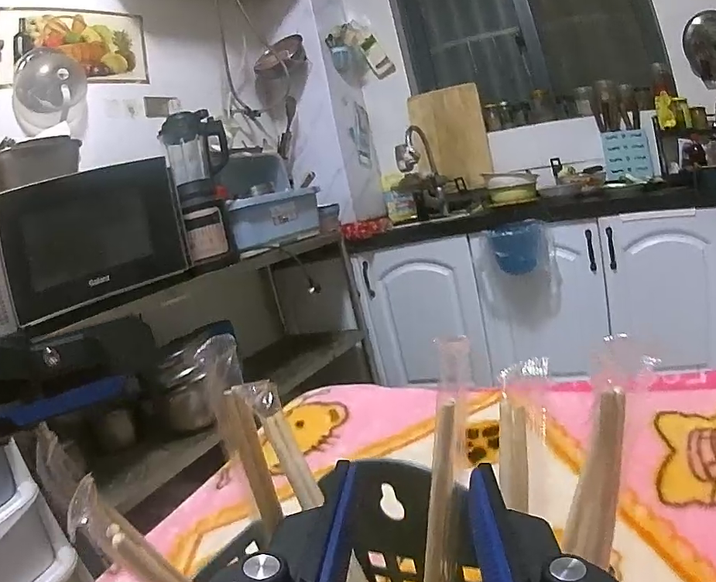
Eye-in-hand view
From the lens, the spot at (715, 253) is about one hundred ten centimetres away.
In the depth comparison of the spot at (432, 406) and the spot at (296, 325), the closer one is the spot at (432, 406).
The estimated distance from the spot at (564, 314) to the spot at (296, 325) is one hundred centimetres.
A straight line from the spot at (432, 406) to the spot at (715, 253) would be one hundred eleven centimetres long.
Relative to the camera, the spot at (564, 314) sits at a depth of one hundred thirty-nine centimetres.
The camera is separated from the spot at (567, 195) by one hundred forty-five centimetres.
